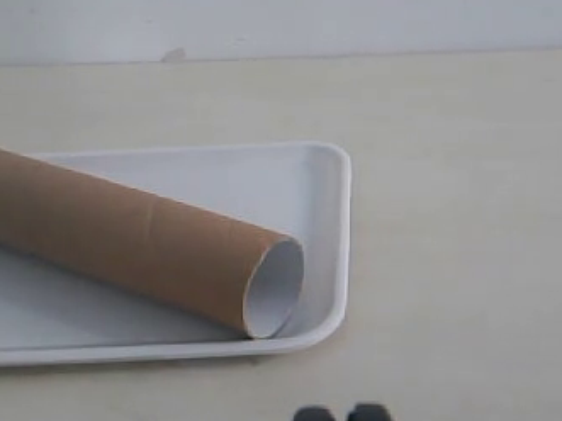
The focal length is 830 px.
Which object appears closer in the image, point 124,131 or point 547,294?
point 547,294

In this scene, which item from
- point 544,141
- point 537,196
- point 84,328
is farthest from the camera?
point 544,141

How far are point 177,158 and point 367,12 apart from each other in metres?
0.21

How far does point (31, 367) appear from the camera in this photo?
0.41 meters

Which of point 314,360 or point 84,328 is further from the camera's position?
point 84,328

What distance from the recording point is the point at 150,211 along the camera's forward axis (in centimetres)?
41.2

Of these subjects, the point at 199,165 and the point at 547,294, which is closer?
the point at 547,294

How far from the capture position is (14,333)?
0.43 m

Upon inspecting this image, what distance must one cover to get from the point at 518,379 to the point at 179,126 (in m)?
0.34

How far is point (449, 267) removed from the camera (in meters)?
0.43

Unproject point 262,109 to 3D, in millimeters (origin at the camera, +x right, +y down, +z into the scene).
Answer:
(-13, -75, 627)

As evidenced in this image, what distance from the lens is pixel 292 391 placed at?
373mm

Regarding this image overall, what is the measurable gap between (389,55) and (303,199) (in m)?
0.23

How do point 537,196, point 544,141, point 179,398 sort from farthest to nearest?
1. point 544,141
2. point 537,196
3. point 179,398

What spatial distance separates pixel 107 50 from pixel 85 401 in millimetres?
413

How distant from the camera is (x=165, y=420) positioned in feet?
1.21

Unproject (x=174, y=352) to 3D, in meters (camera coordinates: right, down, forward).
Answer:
(-0.050, 0.066, 0.394)

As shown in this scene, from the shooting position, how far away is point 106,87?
2.285ft

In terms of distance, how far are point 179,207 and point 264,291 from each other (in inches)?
2.31

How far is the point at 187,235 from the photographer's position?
39.2cm

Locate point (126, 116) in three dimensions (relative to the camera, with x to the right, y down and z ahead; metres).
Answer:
(-0.115, -0.070, 0.644)

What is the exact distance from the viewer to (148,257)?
401 mm

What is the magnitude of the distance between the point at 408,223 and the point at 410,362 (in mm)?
116
